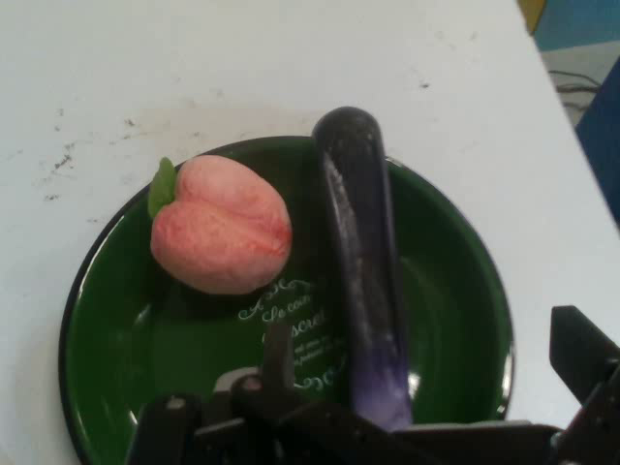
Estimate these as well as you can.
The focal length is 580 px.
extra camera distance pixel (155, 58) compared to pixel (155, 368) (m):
0.11
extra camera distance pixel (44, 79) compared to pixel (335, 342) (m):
0.09
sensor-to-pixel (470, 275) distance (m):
0.31
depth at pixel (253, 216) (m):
0.30
